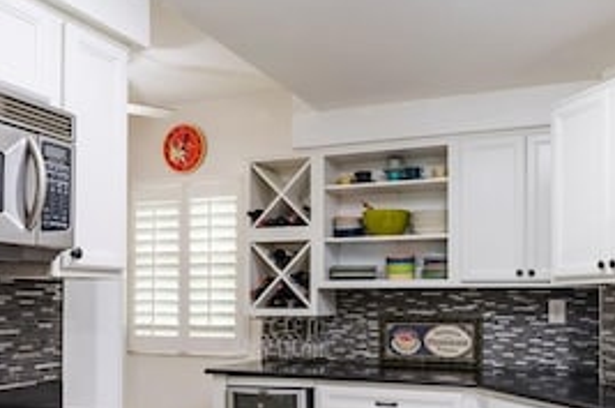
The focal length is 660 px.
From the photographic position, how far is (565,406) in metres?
2.43

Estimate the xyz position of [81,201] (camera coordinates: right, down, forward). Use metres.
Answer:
(-0.71, 0.00, 2.16)

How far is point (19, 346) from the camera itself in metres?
2.23

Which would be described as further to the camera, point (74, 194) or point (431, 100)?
point (431, 100)

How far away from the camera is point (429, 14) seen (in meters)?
2.69

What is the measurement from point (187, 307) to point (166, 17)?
6.53 feet

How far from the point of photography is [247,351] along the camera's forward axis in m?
4.23

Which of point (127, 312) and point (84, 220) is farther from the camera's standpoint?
point (127, 312)

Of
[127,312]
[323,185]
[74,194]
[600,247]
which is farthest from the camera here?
[127,312]

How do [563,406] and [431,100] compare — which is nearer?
[563,406]

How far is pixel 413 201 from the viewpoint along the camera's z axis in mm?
3936

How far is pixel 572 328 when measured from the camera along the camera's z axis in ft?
11.0

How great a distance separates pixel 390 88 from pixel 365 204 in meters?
0.76

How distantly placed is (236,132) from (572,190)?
7.48 feet

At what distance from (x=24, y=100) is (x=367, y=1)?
1.29m

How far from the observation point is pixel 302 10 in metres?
2.66

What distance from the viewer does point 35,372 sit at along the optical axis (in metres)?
2.28

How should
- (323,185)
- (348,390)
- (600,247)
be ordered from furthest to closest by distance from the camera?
(323,185), (348,390), (600,247)

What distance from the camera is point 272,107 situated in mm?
4347

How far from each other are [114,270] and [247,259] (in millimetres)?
1843

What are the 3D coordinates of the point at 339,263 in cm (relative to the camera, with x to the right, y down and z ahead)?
(20, 37, 393)

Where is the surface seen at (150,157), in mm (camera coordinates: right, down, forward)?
(-1073, -295, 4710)

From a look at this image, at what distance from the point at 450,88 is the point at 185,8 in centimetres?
151
